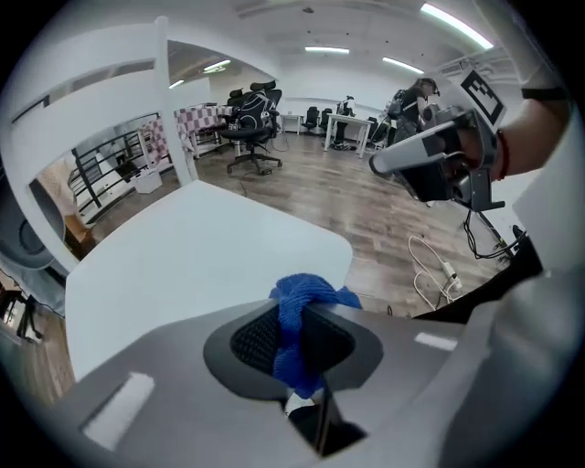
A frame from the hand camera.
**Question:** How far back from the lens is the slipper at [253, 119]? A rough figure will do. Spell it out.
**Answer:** not in this picture

